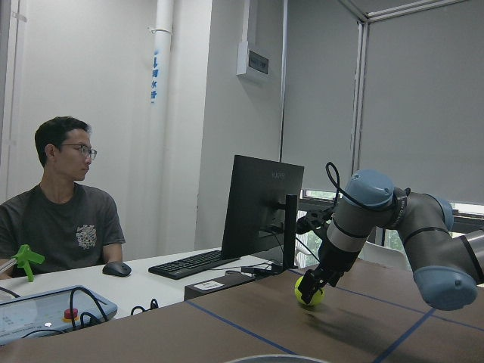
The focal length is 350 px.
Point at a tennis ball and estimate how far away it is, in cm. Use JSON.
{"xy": [318, 296], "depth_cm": 80.1}
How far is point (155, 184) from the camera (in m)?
2.555
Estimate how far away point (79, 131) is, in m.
1.348
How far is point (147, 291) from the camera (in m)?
1.098
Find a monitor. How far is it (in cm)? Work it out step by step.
Pixel: (261, 217)
Opposite edges: (258, 252), (270, 161)
Size in the image = sqrt((270 - 258)^2 + (252 - 161)^2) = 92 px
Actual size: about 31.5 cm
Depth = focal length * actual size / size in the image = 350 * 31.5 / 92 = 119.8 cm
